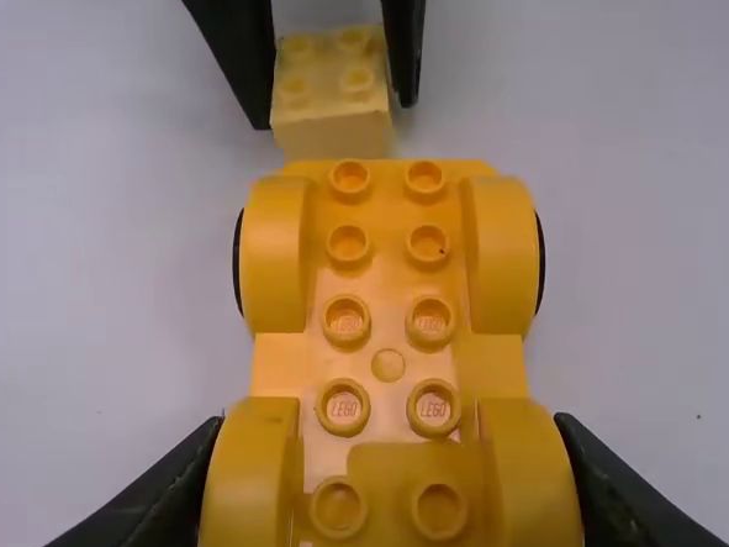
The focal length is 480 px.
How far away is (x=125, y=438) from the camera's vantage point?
0.378 ft

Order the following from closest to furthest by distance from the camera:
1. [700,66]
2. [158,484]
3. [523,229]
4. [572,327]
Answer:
[158,484] → [523,229] → [572,327] → [700,66]

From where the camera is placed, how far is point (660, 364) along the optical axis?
107 mm

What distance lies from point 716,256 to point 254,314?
0.111 meters

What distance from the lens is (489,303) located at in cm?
8.8

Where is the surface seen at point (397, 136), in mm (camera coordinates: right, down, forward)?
(10, -42, 146)

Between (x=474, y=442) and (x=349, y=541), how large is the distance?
0.086 feet

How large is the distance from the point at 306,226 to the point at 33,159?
123 millimetres

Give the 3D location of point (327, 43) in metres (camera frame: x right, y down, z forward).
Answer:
(-0.010, -0.063, 0.132)

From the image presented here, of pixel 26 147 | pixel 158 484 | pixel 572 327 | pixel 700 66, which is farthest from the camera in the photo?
pixel 26 147

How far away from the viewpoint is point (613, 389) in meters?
0.106

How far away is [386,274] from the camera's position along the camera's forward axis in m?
0.097

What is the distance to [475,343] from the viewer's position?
0.296 feet

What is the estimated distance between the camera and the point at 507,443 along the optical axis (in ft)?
0.246

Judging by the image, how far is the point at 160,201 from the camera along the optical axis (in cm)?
14.6

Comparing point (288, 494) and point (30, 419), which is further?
point (30, 419)

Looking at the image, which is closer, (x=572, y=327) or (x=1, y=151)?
(x=572, y=327)

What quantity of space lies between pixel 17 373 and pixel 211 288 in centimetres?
5.4

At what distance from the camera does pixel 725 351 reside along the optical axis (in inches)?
4.17

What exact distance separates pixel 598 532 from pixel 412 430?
32mm

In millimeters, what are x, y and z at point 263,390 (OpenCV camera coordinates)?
(-19, 22, 89)

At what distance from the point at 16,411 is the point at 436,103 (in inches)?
5.66

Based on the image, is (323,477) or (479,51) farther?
(479,51)
